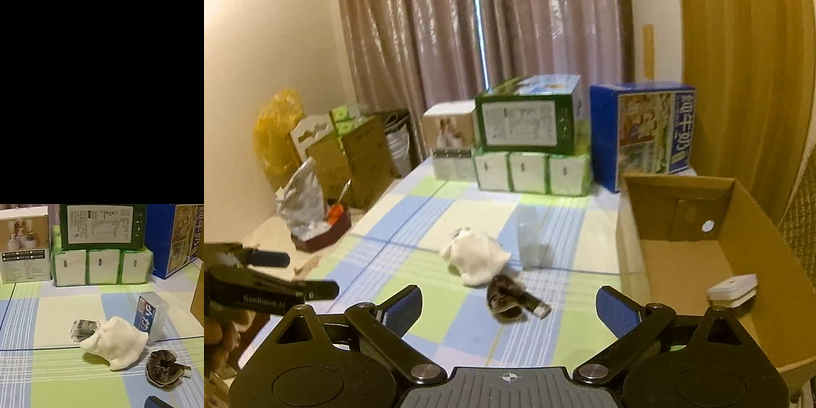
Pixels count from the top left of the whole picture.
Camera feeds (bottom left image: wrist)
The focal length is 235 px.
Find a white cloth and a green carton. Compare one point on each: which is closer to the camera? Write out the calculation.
White cloth: at (116, 342), depth ≈ 36.6 cm
Green carton: at (102, 220), depth ≈ 48.2 cm
Comparison: 36.6 < 48.2
Closer: white cloth
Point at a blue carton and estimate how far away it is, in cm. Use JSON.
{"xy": [175, 233], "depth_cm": 54.0}
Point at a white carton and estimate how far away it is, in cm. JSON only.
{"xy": [25, 242], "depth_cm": 53.5}
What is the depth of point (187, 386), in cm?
35.3
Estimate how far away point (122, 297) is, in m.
0.549
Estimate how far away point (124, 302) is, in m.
0.534
